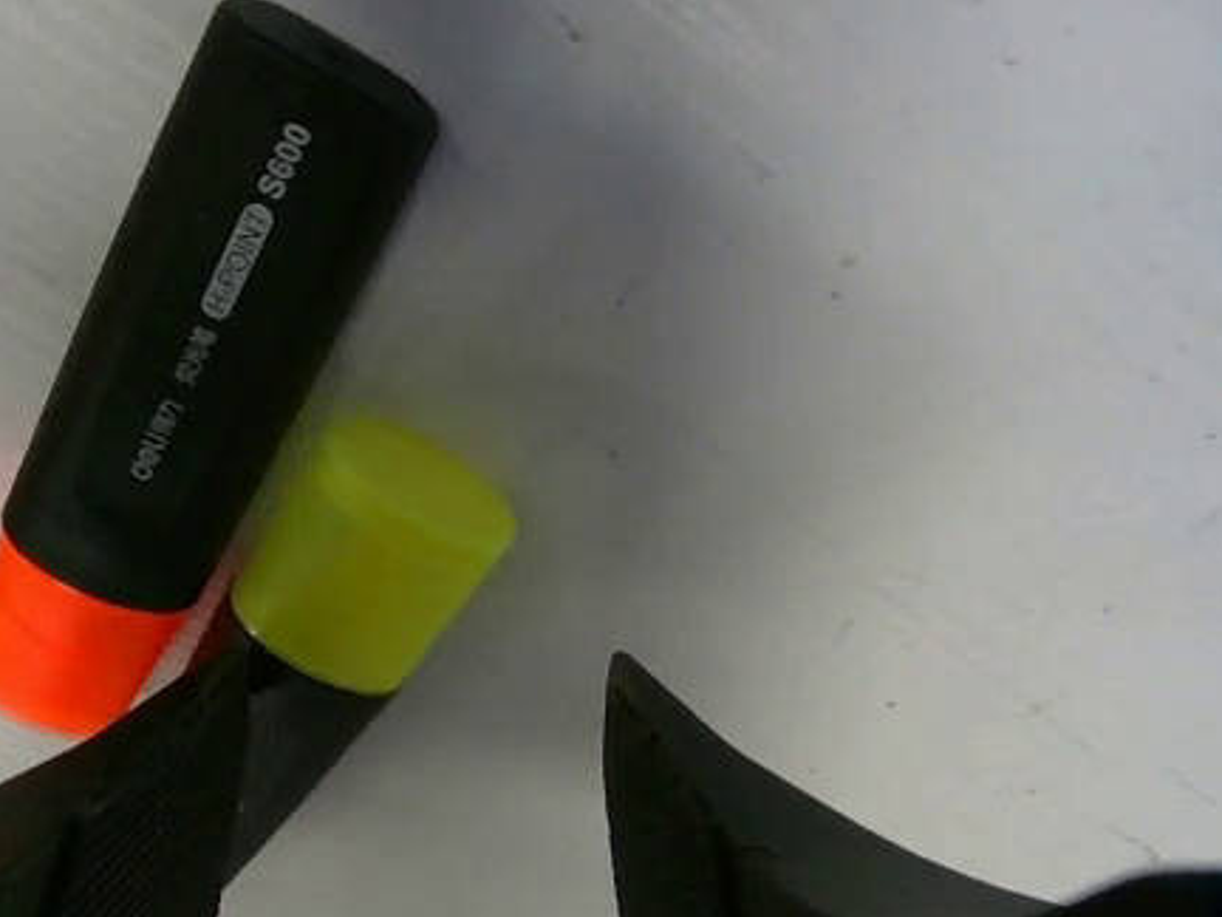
The camera sees the orange-capped highlighter at (289, 151) at a depth of 10.7 cm.
Width-wise, the green cap at (386, 533) comes in at 2.6 cm.
In reality, the orange-capped highlighter at (289, 151) is 2.5 cm wide.
